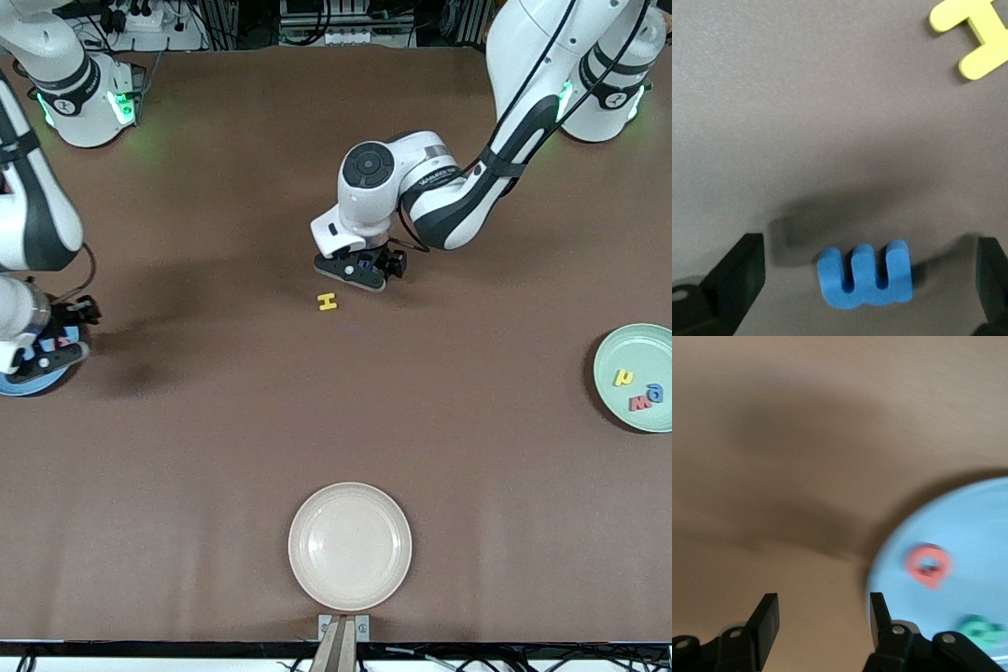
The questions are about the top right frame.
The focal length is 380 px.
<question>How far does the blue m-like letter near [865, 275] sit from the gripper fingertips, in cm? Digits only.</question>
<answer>1.8</answer>
